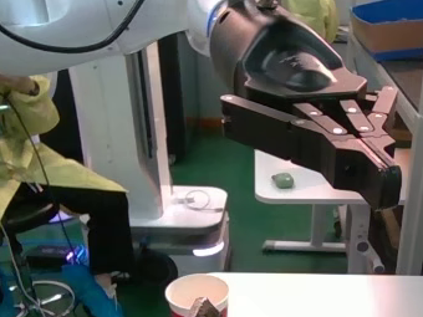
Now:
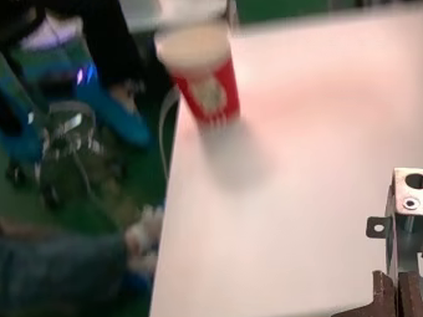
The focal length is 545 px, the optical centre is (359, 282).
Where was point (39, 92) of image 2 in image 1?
[27, 265]
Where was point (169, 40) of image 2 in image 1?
[178, 282]
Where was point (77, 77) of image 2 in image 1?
[67, 255]
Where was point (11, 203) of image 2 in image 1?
out of view
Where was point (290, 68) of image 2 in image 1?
[274, 316]
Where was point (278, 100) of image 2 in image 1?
out of view
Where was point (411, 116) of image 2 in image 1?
out of view
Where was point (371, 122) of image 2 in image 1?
out of view
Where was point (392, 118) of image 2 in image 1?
out of view
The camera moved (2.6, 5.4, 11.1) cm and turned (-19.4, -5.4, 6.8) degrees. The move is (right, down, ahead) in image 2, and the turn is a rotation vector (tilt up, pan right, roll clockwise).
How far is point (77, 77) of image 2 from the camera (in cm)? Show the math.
Match in image 1: (67, 255)
Lens distortion: small
With the camera's turn undone = (67, 255) rotated by (19.4, 5.4, -6.8) degrees = (102, 99)
Shift in x = 102 - 77 = 25 px
Pixels from centre = 102 - 359 = -257 px
Depth = (focal length * move right - pixels from centre * move ahead) / shift = (545 * 2.6 - (-257) * 11.1) / 25 = (1417 - (-2852.7)) / 25 = 4269.7 / 25 = 170.8 cm
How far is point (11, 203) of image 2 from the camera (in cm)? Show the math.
Match in image 1: out of view, so can't triangulate
Estimated depth ≈ 170.8 cm
